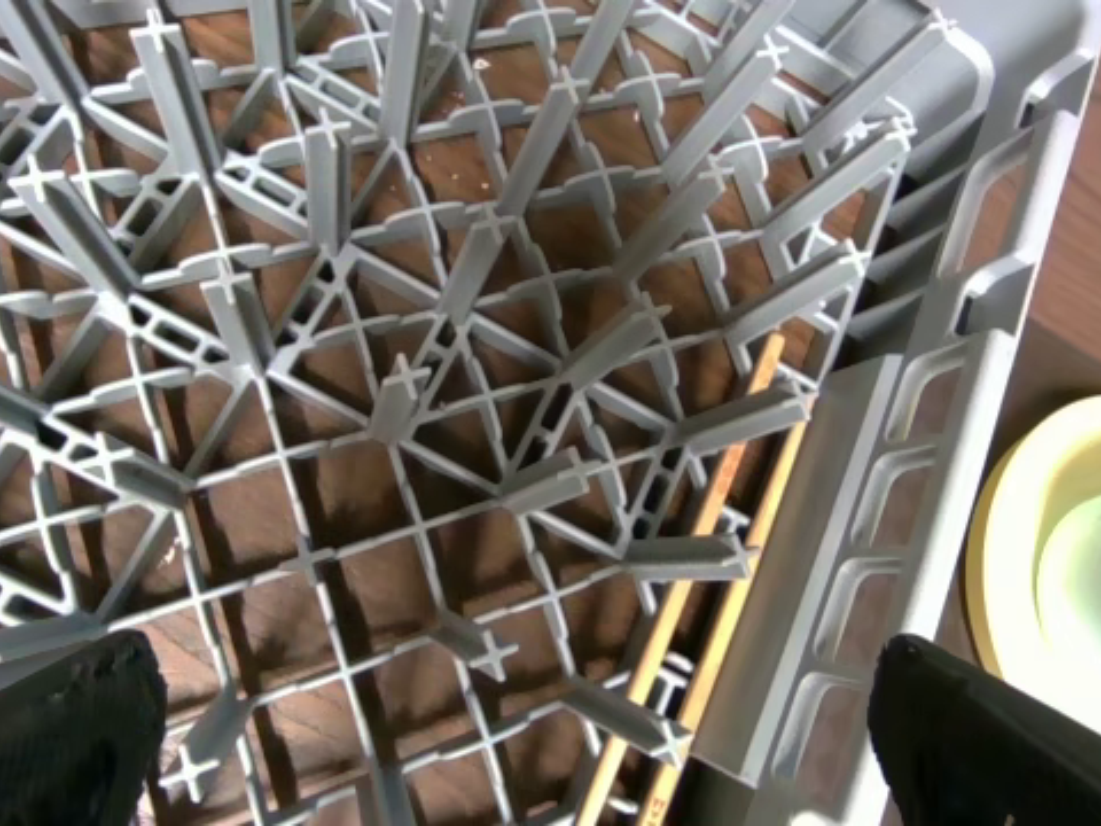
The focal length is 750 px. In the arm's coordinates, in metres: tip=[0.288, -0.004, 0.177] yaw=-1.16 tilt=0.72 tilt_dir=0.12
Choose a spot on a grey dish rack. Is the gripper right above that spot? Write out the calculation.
Grey dish rack: at (916, 480)
Spot straight below the gripper: (381, 617)
Offset right in the image ≈ 0.163 m
Offset up in the image ≈ 0.046 m
Image right, in the arm's axes = (cos(yaw), sin(yaw)) = (cos(-1.16), sin(-1.16)) = (0.399, -0.917)
Image up, in the arm's axes = (-sin(yaw), cos(yaw)) = (0.917, 0.399)
Move = offset right · image right + offset up · image up = 0.163 · (0.399, -0.917) + 0.046 · (0.917, 0.399) = (0.107, -0.131) m
Goal = tip + move = (0.288, -0.004) + (0.107, -0.131) = (0.395, -0.135) m
Length of the move = √(0.107² + (-0.131)²) = 0.169 m
Lined up (within 0.02 m)? 0.169 ≥ 0.02, so no
